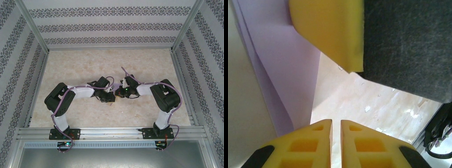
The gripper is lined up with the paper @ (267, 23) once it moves 2.9 cm left and 5.6 cm up.
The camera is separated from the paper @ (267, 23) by 7.2 cm.
